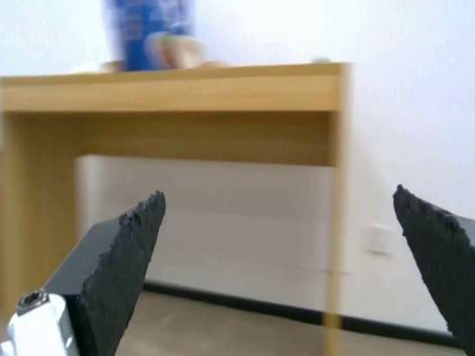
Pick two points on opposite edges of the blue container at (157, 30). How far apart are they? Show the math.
Actual size ≈ 28.8 cm
Edge pixels: (119, 32), (191, 29)
Apparent size = √((191 - 119)² + (32 - 29)²) = 72 px
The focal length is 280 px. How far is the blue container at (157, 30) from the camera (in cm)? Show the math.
Distance = focal length · actual size / apparent size = 280 · 28.8 / 72 = 112.0 cm
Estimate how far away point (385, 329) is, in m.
1.225
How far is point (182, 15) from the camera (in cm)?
117.3
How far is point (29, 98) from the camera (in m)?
1.114
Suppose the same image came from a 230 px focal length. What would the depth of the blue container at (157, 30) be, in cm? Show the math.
Distance = focal length · actual size / apparent size = 230 · 28.8 / 72 = 92.0 cm
